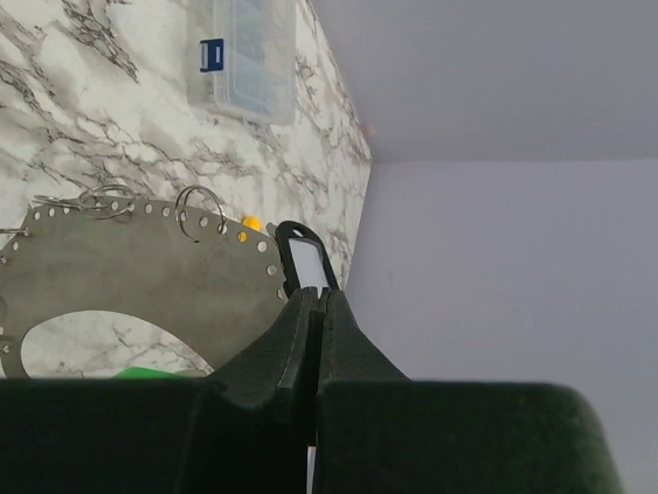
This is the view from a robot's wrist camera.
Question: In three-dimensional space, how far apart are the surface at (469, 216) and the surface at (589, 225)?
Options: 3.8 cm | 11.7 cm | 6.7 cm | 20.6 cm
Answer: 20.6 cm

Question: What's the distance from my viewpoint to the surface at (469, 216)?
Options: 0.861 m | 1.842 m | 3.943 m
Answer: 0.861 m

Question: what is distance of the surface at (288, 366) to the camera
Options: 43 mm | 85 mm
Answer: 85 mm

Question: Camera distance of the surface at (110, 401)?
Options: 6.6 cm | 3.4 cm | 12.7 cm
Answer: 3.4 cm

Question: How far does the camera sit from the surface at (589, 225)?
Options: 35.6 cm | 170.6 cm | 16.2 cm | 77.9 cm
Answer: 77.9 cm

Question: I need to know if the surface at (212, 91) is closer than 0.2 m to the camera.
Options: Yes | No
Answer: No

